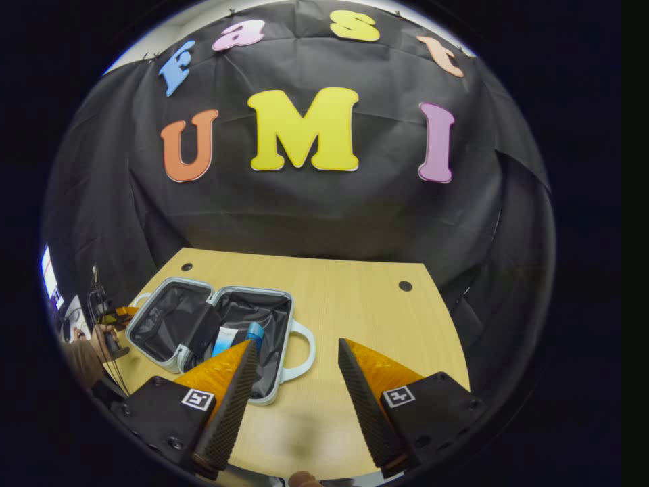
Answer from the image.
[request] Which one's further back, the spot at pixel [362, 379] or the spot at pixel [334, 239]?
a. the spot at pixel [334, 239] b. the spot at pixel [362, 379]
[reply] a
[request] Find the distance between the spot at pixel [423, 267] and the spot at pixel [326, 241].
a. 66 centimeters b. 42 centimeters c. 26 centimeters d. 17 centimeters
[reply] b
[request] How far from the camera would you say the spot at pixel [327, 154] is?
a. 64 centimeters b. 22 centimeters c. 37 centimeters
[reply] a
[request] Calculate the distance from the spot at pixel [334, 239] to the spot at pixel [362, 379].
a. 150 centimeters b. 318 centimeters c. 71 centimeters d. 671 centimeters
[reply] c
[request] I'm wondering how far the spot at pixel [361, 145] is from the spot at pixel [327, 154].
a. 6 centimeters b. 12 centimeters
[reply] b
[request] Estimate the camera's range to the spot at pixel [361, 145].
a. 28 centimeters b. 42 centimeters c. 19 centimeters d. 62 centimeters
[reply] d
